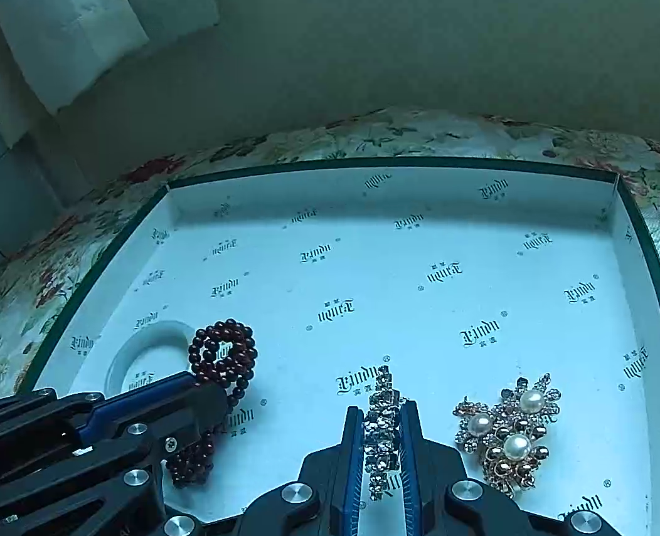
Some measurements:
### Verify: the point at [329, 308] has smaller depth from the camera than the point at [120, 90].
A) No B) Yes
B) Yes

### What is the distance between the camera and the point at [513, 103]?
A) 383 mm B) 595 mm
A) 383 mm

### what is distance between the point at [118, 340] and the point at [321, 278]
A) 231 mm B) 141 mm
B) 141 mm

